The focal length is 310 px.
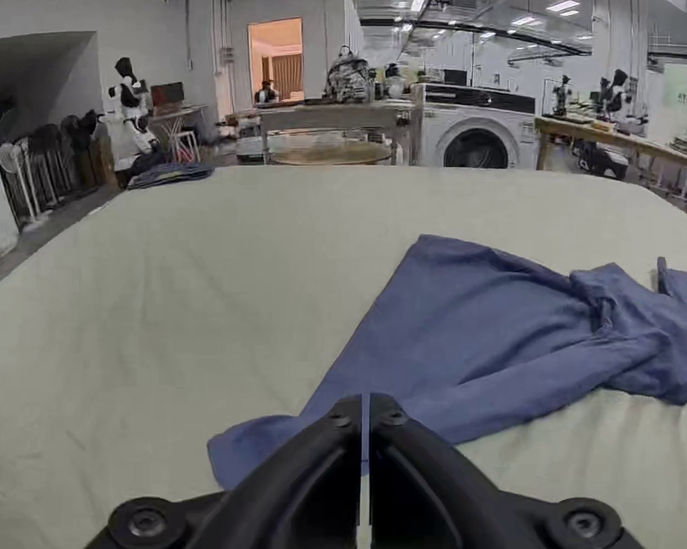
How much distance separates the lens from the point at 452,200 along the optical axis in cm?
67.8

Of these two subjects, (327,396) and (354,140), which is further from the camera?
(354,140)

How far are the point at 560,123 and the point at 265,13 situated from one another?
19.966ft

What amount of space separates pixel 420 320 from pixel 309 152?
1.671m

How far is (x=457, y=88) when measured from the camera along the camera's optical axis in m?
1.200

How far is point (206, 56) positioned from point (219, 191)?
5753mm

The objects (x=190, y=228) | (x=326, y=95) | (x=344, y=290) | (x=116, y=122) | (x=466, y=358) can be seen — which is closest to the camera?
(x=466, y=358)

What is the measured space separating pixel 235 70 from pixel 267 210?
6.395 metres

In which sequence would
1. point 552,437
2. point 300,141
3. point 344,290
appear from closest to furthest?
1. point 552,437
2. point 344,290
3. point 300,141

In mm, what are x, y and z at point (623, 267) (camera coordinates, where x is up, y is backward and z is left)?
(5, -409, -507)

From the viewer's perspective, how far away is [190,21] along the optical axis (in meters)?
4.041

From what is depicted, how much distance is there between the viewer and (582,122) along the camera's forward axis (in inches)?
51.41

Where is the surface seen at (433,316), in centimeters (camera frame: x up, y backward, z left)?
(-4.9, -34.9, -10.5)

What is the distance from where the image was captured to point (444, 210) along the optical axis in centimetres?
62.1

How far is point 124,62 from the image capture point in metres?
2.329

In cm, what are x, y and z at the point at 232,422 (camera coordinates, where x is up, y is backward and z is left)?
(-13.1, -24.4, 9.8)

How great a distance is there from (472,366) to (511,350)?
0.184 ft

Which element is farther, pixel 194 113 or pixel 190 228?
pixel 194 113

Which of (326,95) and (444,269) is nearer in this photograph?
(444,269)

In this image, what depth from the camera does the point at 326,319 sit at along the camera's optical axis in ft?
1.169

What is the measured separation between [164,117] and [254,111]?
3.170 metres

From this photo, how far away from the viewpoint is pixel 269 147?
1.736 meters

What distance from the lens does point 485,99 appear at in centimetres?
119.7
